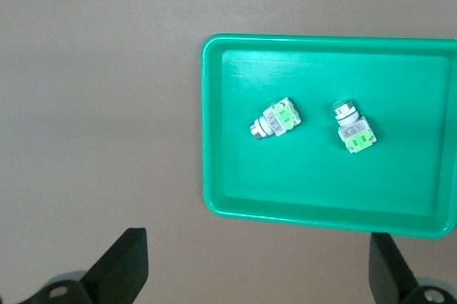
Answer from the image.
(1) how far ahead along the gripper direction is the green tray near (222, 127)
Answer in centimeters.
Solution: 36.6 centimetres
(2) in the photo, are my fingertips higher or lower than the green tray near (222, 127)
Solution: lower
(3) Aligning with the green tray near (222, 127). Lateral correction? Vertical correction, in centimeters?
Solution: 7.4 centimetres left and 0.8 centimetres up
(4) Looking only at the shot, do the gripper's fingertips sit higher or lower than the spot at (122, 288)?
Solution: higher
